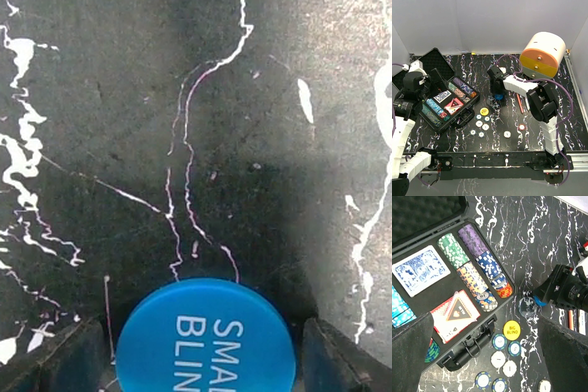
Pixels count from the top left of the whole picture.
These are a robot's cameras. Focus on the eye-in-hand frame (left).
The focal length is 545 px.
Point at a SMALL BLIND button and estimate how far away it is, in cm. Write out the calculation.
Location: (205, 358)
Edges: (115, 359), (297, 359)
Span in the image = 297 - 115 = 182 px
True span ~ 4.8 cm
Distance = focal length * true span / span in the image = 545 * 4.8 / 182 = 14.4 cm
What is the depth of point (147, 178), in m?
0.136
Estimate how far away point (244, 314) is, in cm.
14.0
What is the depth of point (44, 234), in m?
0.143
